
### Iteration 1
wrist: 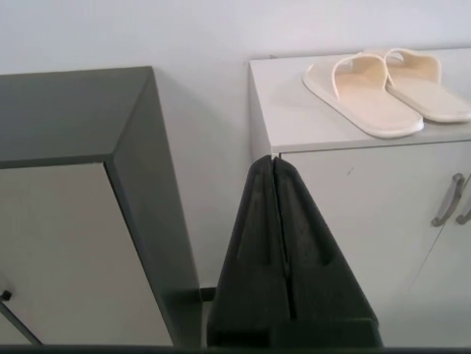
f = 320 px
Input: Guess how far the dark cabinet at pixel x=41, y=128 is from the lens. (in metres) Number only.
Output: 0.316
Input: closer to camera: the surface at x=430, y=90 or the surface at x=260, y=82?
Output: surface at x=430, y=90

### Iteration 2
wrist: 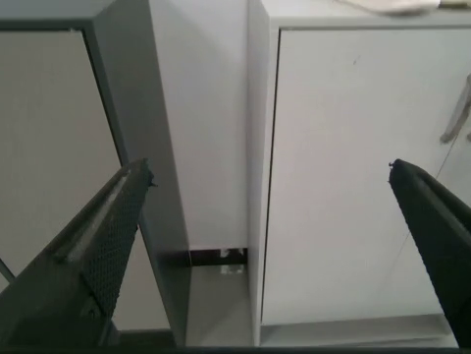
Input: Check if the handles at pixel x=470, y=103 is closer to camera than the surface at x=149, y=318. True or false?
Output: True

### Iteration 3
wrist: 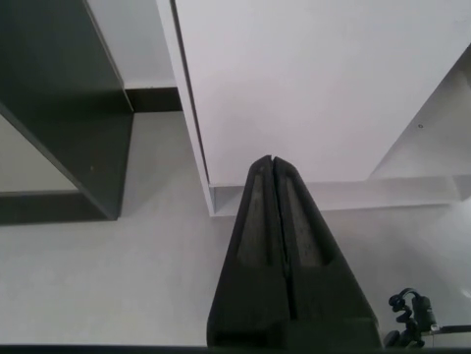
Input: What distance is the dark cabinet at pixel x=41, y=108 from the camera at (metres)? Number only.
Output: 0.303

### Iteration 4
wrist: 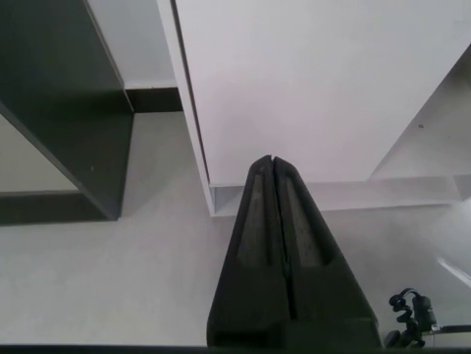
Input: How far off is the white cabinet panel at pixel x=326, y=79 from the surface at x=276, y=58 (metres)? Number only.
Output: 0.045
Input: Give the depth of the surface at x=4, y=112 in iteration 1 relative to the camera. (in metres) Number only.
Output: 0.348
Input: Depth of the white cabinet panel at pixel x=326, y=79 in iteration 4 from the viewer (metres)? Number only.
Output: 0.248
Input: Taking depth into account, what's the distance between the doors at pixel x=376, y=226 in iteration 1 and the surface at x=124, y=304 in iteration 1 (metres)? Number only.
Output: 0.323
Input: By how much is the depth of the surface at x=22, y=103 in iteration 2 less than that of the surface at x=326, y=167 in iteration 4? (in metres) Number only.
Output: 0.079
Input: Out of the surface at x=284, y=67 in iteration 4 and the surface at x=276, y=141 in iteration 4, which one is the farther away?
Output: surface at x=276, y=141 in iteration 4
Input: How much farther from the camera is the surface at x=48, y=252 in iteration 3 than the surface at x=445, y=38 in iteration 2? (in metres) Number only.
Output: 0.195
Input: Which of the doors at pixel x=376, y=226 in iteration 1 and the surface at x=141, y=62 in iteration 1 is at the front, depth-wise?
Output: doors at pixel x=376, y=226 in iteration 1
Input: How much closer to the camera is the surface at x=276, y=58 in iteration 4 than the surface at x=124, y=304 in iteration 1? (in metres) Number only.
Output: 0.183
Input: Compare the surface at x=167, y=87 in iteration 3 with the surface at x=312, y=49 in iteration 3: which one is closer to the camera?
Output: surface at x=312, y=49 in iteration 3
